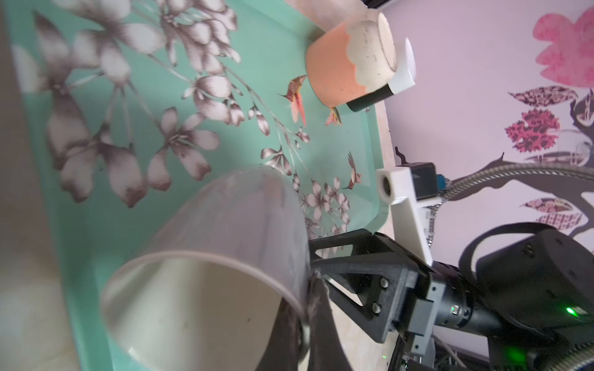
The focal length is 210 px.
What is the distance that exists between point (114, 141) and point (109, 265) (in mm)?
67

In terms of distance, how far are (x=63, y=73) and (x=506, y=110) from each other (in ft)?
2.286

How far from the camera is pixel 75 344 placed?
4.17 inches

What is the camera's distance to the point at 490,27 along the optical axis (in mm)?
453

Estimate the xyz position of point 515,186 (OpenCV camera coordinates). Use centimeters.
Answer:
(50.9, 2.0, 48.9)

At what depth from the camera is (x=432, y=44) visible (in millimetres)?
522

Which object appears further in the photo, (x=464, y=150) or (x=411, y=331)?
(x=464, y=150)

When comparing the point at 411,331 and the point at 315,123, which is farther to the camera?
the point at 315,123

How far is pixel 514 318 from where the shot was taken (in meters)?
0.172

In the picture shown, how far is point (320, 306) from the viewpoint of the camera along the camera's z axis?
7.6 centimetres

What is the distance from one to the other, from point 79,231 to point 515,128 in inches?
27.97

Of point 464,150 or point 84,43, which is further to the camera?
point 464,150

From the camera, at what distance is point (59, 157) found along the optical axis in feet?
0.338

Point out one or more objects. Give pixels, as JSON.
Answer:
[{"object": "gray mug", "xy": [209, 244]}]

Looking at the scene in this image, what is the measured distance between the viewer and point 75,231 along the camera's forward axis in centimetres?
10.6

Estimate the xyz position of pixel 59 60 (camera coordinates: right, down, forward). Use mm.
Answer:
(-126, -57, 108)

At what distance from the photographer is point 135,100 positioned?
13.3 cm

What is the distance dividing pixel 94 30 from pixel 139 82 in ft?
0.101
